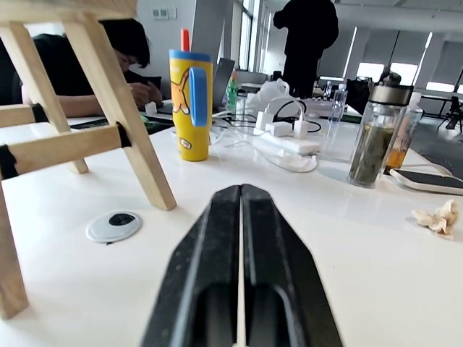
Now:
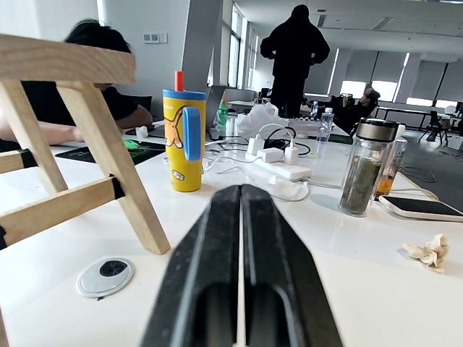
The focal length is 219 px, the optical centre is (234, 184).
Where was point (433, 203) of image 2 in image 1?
[446, 178]
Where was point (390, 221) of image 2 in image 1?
[400, 193]
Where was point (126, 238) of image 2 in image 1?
[134, 196]
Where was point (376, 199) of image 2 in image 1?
[386, 172]
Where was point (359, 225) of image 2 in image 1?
[367, 195]
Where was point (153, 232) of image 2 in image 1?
[160, 187]
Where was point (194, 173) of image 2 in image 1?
[202, 142]
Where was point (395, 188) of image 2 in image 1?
[407, 163]
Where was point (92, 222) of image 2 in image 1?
[102, 181]
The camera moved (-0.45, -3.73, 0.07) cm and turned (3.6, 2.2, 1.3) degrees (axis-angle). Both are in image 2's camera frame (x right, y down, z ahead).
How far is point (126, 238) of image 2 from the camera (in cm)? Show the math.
In image 1: (134, 196)
Lens distortion: small
Corrected for the turn = (134, 196) rotated by (-3.6, -2.2, -1.3) degrees = (123, 213)
Shift in y = 213 − 238 = -25 px
Pixels from centre = 213 − 184 = 29 px
Depth = (focal length × move down − pixels from centre × move ahead) ÷ shift = (219 × (-3.73) − 29 × 0.07) ÷ (-25) = (-816.87 − 2.03) ÷ (-25) = -818.9 ÷ (-25) = 32.8 cm
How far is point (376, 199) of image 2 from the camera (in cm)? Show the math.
In image 1: (386, 172)
Lens distortion: small
Corrected for the turn = (386, 172) rotated by (-3.6, -2.2, -1.3) degrees = (373, 183)
Shift in y = 183 − 199 = -16 px
Pixels from centre = 183 − 184 = -1 px
Depth = (focal length × move down − pixels from centre × move ahead) ÷ shift = (219 × (-3.73) − (-1) × 0.07) ÷ (-16) = (-816.87 − (-0.07)) ÷ (-16) = -816.8 ÷ (-16) = 51.0 cm
